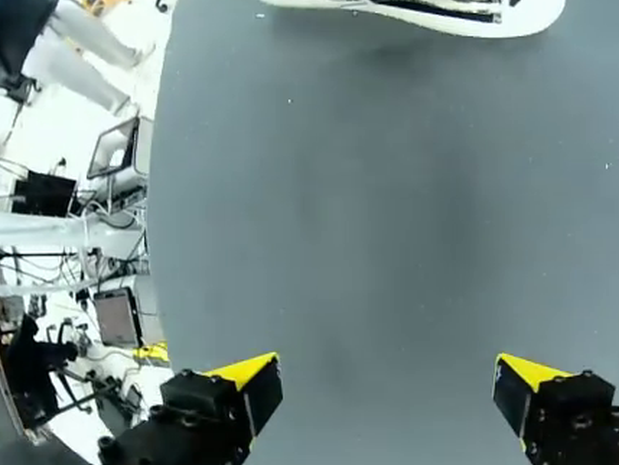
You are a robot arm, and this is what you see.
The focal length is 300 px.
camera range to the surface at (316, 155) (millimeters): 230
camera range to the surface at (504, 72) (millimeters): 189
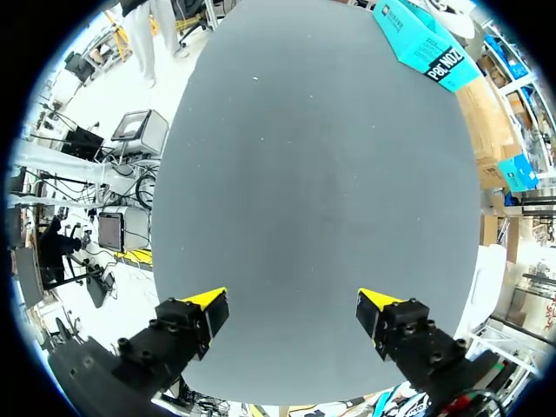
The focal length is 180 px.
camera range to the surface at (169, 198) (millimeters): 228
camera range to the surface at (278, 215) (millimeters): 238
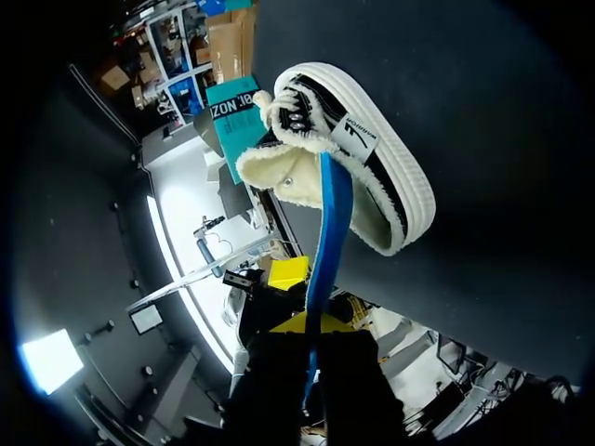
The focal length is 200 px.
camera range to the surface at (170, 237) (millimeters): 2652
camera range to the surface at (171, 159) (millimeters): 2668
